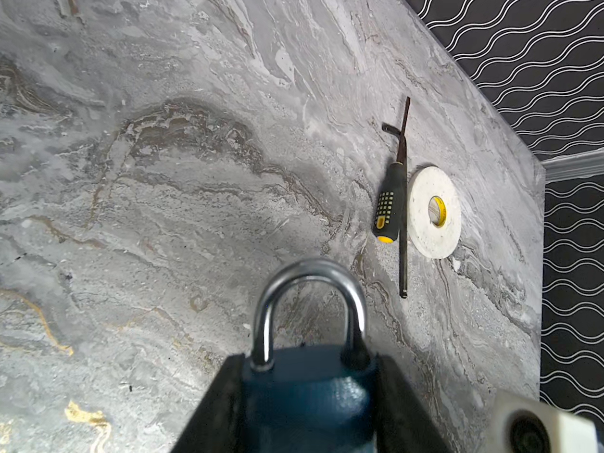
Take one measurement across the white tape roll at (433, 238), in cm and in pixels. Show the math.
True size: about 12.0 cm
Edge pixels: (434, 166), (434, 258)
Apparent size = 258 - 166 = 92 px
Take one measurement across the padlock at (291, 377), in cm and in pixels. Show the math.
True size: about 3.3 cm
Edge pixels: (242, 378), (375, 376)
Apparent size = sqrt((375 - 242)^2 + (378 - 376)^2) = 133 px
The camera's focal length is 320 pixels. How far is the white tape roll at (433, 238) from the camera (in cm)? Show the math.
Distance = focal length * true size / apparent size = 320 * 12.0 / 92 = 41.7 cm
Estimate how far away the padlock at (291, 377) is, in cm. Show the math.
Distance = focal length * true size / apparent size = 320 * 3.3 / 133 = 7.9 cm
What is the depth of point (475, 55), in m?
0.576
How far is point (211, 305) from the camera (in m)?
0.265
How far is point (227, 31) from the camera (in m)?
0.306
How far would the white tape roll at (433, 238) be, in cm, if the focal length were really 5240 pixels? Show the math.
Distance = focal length * true size / apparent size = 5240 * 12.0 / 92 = 683.5 cm
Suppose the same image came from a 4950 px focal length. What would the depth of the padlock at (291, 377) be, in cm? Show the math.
Distance = focal length * true size / apparent size = 4950 * 3.3 / 133 = 122.8 cm
